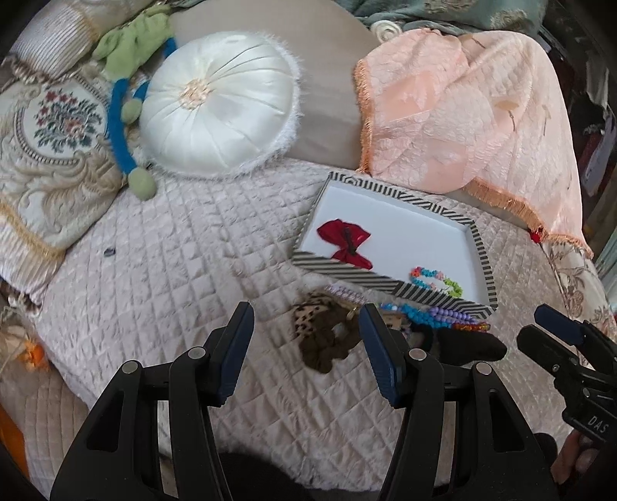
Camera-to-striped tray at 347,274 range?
31.2 cm
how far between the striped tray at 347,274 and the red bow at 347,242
5.7 cm
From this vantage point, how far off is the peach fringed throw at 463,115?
41.0 cm
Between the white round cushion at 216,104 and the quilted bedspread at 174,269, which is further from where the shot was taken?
the white round cushion
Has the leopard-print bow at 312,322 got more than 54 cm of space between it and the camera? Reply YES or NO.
NO
